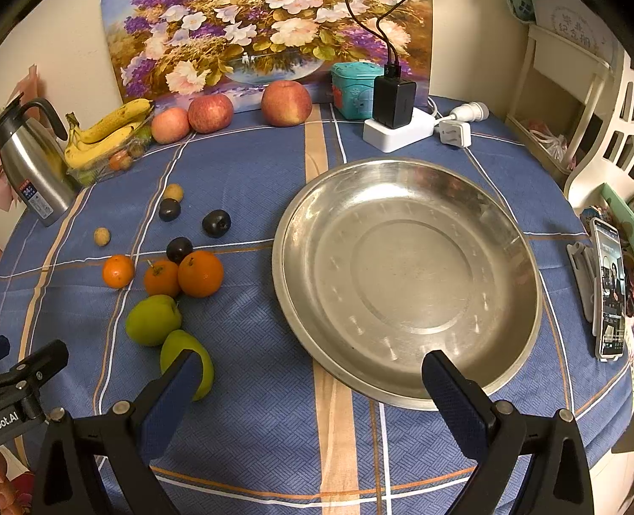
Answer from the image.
Input: The spot at pixel column 393, row 198 is how far from the camera?
Output: 26 centimetres
Input: From the camera, how far is the spot at pixel column 293, row 431?
Output: 15 centimetres
Input: Pick the nearer of the spot at pixel column 315, row 105 and the spot at pixel column 455, row 369.
Output: the spot at pixel column 455, row 369
Input: I need to know: is the spot at pixel column 309, row 499 nearer the camera than the spot at pixel column 227, row 75 is? Reply YES or NO.
Output: YES
Input: The spot at pixel column 140, row 136 is how far from the camera?
Output: 34 centimetres
Input: How long would a straight line from the spot at pixel column 315, row 105 to the spot at pixel column 309, row 499 be?
Output: 52 centimetres
